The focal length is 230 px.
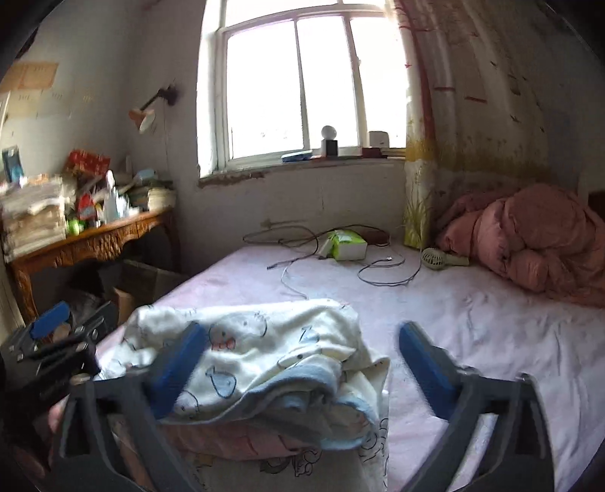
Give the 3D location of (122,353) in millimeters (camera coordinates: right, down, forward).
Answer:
(-175, 101, 158)

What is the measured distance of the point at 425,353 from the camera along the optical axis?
7.7 centimetres

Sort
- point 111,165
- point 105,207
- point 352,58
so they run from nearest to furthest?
point 105,207 → point 352,58 → point 111,165

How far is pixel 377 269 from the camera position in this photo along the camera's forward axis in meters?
0.651

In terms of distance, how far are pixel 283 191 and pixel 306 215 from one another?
142 millimetres

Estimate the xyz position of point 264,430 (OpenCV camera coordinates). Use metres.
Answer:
(-0.023, 0.108, 0.105)

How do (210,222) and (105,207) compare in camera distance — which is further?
(210,222)

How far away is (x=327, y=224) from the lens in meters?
0.945

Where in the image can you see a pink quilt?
(531, 246)

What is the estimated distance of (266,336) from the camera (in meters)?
0.154

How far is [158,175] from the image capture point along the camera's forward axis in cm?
107.2

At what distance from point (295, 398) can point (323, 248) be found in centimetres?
68.3

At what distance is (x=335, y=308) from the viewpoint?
0.583ft

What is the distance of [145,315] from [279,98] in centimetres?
116.7

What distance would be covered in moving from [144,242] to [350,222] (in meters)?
1.119

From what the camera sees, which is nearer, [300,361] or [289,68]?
[300,361]

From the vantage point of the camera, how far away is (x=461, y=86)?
2.122 feet

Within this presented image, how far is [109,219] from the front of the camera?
0.702 metres

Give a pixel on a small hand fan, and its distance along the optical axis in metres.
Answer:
(439,259), 0.637 metres

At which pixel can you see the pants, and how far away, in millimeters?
[264, 341], 151 millimeters
